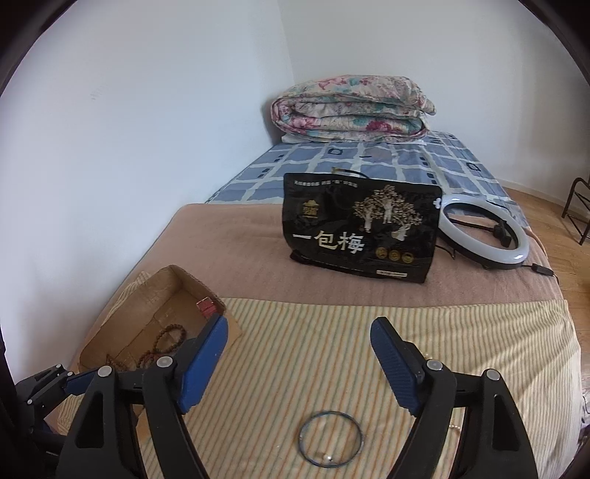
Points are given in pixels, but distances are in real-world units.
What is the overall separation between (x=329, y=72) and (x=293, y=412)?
1591mm

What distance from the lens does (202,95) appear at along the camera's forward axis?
573 millimetres

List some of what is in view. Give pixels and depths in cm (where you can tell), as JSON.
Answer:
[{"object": "black snack bag", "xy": [360, 230], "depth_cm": 32.3}, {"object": "thin bangle", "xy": [331, 439]}, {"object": "folded floral quilt", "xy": [350, 111], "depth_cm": 83.4}, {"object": "ring light", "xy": [483, 232]}]

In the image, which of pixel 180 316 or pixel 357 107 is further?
pixel 357 107

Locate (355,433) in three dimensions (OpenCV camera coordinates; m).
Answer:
(0.064, 0.192, 0.185)

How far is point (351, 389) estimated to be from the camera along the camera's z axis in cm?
22.5

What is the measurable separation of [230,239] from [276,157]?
579 millimetres

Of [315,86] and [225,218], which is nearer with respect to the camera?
[225,218]

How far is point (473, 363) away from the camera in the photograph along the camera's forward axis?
200mm

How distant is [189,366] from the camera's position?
7.1 centimetres

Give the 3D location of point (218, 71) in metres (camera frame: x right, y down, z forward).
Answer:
(-0.287, -0.681, 0.595)

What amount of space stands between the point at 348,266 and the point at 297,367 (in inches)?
6.80

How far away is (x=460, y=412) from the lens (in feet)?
0.536

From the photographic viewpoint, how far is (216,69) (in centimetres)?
58.1

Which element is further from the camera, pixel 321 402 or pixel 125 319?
pixel 125 319

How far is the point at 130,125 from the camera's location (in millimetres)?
381

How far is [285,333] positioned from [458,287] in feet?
0.917

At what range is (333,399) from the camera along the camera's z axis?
0.220m
